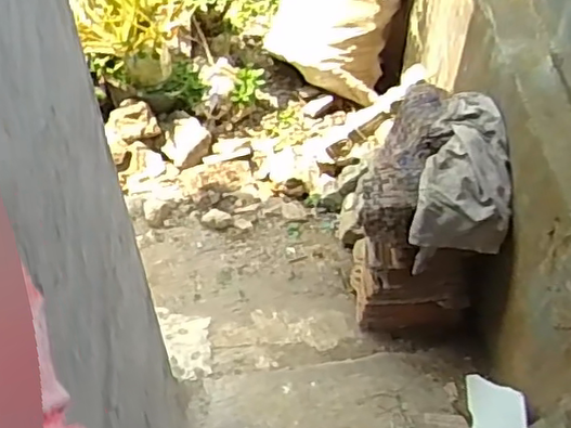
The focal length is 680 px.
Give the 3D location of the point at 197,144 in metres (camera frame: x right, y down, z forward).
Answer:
(-0.319, -0.251, 2.458)

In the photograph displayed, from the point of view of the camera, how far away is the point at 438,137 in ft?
6.032

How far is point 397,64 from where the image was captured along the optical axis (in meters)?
2.758

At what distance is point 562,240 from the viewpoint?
1517mm

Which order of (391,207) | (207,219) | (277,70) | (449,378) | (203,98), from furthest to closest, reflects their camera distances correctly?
1. (277,70)
2. (203,98)
3. (207,219)
4. (449,378)
5. (391,207)

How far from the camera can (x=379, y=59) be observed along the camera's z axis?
2810 mm

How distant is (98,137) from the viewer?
989mm

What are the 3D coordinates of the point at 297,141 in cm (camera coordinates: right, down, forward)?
(4.5, -28.0, 263.9)

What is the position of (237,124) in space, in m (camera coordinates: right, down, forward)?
(-0.197, -0.370, 2.802)

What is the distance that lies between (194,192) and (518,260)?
114.4 centimetres

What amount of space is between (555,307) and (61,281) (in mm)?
1182

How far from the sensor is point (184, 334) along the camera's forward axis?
1.968 m

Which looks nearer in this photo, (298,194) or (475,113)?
(475,113)

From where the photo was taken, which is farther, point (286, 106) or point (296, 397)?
point (286, 106)

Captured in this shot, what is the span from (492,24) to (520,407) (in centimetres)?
99.1

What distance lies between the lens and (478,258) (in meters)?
1.785

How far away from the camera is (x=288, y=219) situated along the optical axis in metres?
2.356

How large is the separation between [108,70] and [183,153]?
39.9 centimetres

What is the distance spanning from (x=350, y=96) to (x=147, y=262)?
1.056m

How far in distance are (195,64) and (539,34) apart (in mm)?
1325

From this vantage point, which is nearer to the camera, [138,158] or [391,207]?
[391,207]

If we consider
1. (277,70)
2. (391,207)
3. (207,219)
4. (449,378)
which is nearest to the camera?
(391,207)

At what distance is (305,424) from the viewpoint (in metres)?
1.847
